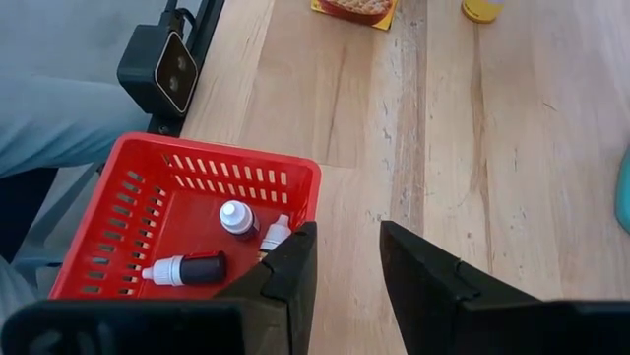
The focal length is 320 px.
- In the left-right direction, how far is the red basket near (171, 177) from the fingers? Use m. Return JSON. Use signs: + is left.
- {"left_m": 0.105}
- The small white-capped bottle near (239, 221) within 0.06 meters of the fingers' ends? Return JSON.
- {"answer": false}
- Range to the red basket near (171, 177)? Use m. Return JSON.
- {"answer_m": 0.205}
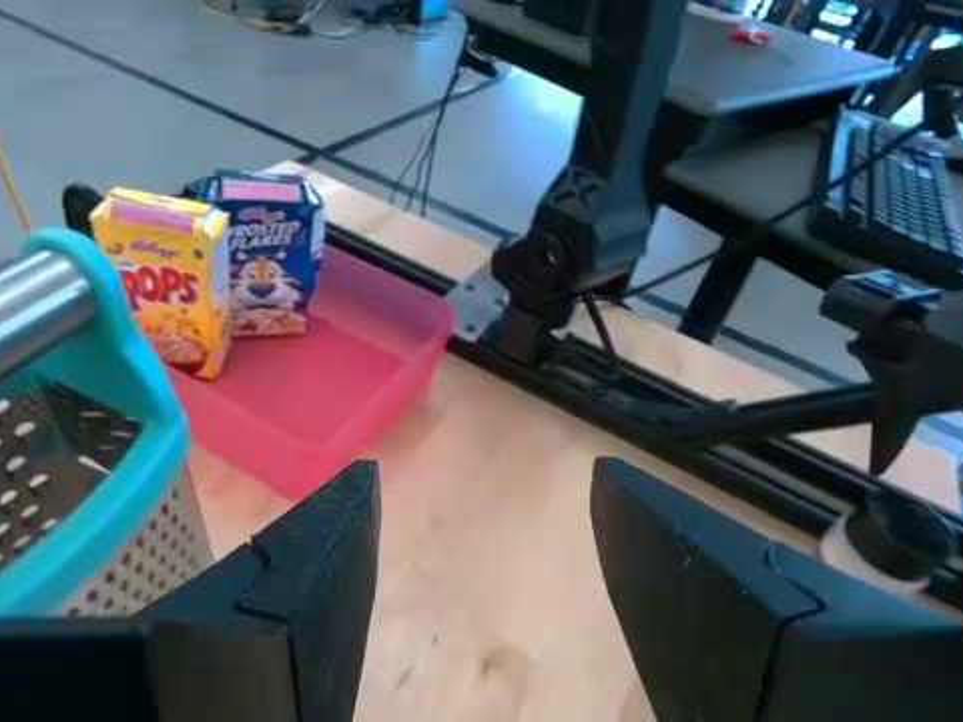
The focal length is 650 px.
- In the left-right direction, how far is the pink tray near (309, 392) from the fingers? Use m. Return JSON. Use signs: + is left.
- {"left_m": 0.095}
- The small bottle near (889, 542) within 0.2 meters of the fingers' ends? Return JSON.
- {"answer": false}
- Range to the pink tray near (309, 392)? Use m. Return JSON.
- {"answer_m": 0.493}
